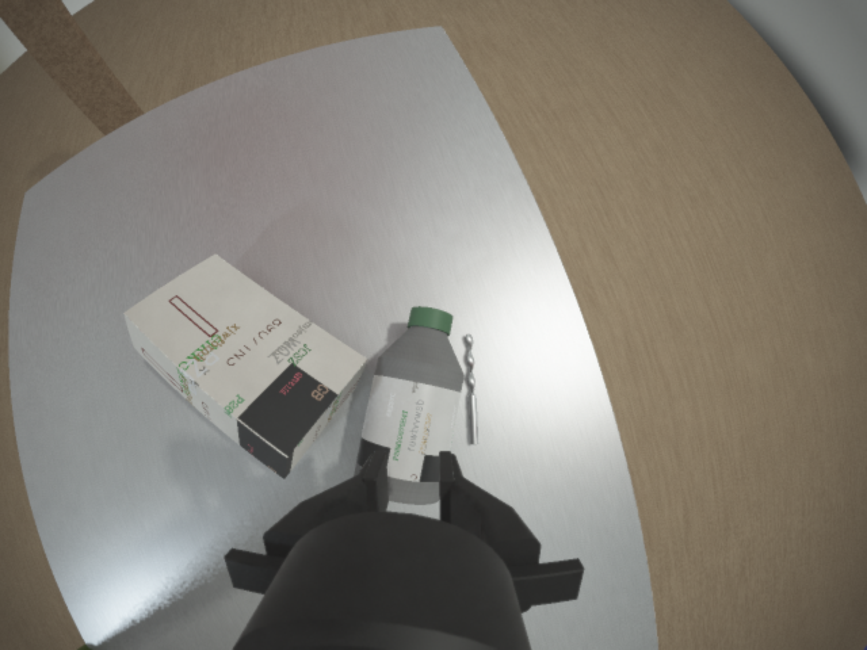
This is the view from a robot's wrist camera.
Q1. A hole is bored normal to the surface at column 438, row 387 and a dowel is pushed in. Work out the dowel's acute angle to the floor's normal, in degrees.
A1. 25

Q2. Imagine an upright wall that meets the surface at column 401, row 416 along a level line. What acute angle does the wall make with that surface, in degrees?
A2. 78

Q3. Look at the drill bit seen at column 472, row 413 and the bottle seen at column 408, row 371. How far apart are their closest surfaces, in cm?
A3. 1.4

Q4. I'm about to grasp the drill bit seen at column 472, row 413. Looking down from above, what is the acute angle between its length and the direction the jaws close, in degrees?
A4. 88

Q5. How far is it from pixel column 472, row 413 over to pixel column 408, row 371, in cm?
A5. 7.6

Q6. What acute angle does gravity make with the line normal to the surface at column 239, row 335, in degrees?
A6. 38

